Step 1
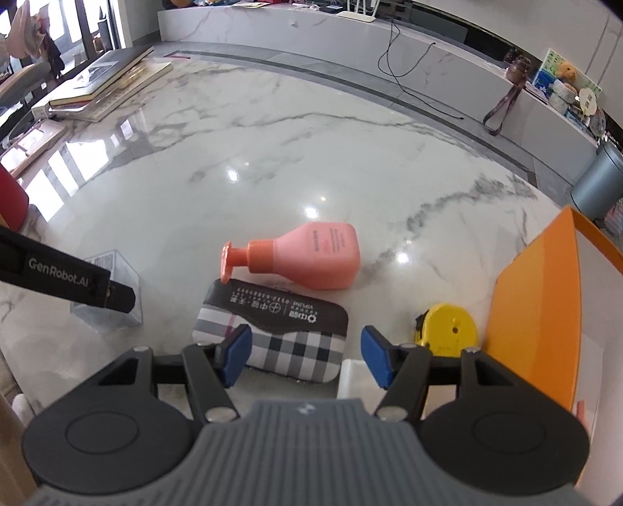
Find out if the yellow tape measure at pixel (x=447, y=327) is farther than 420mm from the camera no
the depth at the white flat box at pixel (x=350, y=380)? 175mm
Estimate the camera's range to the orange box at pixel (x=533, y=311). 160mm
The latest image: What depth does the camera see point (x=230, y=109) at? 372mm
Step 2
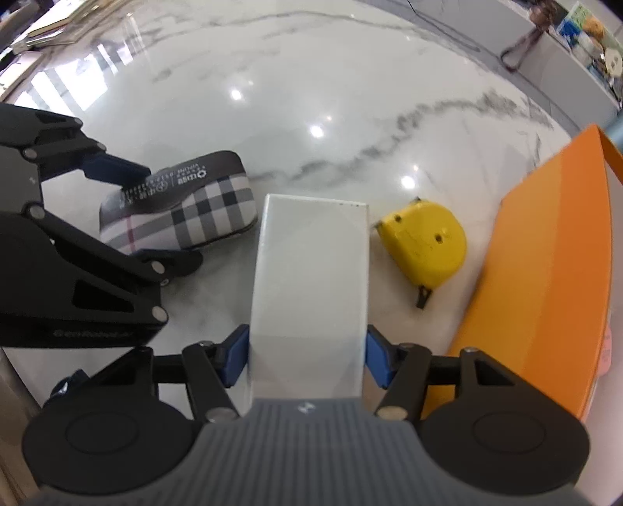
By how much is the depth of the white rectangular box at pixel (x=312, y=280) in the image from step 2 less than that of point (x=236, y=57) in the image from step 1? 1297mm
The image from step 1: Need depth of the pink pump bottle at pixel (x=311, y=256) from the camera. 206mm
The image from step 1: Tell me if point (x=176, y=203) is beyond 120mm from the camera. yes
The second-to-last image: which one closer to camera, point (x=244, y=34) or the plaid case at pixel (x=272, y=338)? the plaid case at pixel (x=272, y=338)
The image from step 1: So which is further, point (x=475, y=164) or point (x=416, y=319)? point (x=475, y=164)
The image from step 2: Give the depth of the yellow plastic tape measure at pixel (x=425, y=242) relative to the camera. 169mm
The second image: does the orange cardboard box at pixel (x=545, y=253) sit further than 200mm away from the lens no
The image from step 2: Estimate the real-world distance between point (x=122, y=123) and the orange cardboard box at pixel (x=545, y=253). 328mm
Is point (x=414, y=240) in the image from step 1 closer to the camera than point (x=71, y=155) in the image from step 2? no
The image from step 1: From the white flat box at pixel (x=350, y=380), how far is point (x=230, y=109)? 383mm
